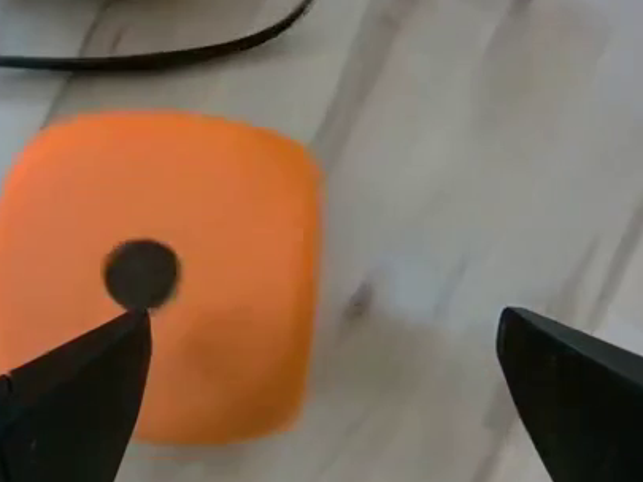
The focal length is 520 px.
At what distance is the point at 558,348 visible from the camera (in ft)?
0.296

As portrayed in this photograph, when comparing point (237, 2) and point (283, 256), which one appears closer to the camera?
point (283, 256)

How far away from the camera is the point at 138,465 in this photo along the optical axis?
0.186 m

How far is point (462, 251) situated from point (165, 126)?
129mm

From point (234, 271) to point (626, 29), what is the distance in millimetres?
203

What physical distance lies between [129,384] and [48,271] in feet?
0.135

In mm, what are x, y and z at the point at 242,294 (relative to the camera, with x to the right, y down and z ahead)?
(-18, 12, 115)

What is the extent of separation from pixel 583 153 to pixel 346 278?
108 mm

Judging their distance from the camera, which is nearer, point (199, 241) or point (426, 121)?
point (199, 241)

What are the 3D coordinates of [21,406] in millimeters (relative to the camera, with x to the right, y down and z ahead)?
(-38, 21, 62)

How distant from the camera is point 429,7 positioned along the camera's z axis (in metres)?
0.215

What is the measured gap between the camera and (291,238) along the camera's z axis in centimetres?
11.8

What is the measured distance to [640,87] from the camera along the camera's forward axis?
0.219 m

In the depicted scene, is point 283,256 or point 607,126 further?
point 607,126

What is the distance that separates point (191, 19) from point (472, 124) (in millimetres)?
122

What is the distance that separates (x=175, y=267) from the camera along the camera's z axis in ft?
0.378

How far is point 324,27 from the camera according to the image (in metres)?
0.210

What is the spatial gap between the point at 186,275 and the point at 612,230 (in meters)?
0.174

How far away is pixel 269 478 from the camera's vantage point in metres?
0.190

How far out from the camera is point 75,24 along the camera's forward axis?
202mm

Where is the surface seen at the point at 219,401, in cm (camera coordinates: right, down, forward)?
(-2.3, 3.7, 11.5)
